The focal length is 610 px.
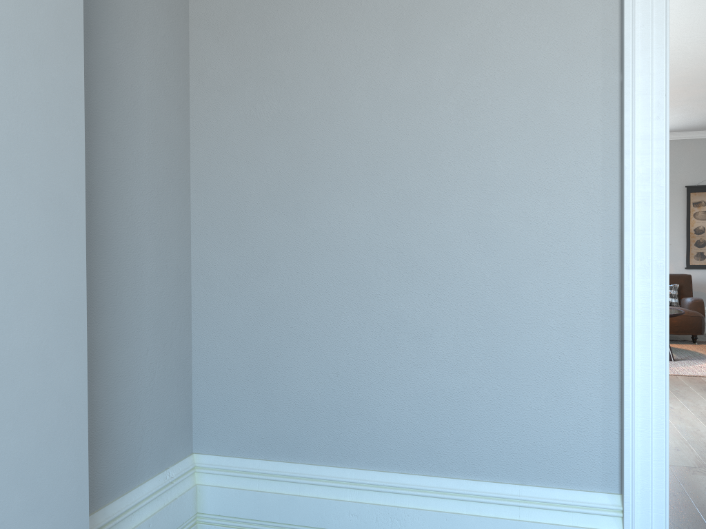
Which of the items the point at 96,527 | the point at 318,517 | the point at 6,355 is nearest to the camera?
the point at 6,355

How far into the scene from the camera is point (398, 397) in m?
2.13

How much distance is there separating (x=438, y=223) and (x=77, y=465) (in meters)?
1.30

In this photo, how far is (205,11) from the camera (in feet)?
7.60

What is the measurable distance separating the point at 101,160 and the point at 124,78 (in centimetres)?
30

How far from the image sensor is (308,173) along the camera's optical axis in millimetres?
2212

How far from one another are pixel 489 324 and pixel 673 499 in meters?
1.50

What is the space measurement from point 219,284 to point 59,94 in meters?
1.10

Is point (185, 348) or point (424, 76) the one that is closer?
point (424, 76)

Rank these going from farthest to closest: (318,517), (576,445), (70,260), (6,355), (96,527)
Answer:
(318,517) > (576,445) > (96,527) > (70,260) > (6,355)

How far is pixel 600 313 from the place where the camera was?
194 centimetres

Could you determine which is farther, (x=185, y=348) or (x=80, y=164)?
(x=185, y=348)

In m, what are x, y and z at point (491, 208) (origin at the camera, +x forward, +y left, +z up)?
(2.04, -0.46, 0.17)

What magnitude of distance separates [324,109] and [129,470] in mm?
1389

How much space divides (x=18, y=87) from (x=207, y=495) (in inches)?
64.7

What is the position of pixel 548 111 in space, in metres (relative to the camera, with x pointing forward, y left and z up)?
(1.98, -0.63, 0.48)

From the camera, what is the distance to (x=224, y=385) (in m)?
2.32

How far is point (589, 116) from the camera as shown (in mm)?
1947

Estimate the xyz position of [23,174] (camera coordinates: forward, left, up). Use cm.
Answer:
(122, 66, 17)

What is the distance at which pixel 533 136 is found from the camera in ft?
6.54

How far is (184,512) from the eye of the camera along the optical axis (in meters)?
2.22

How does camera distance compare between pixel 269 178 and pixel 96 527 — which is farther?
pixel 269 178

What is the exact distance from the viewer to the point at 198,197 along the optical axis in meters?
2.34
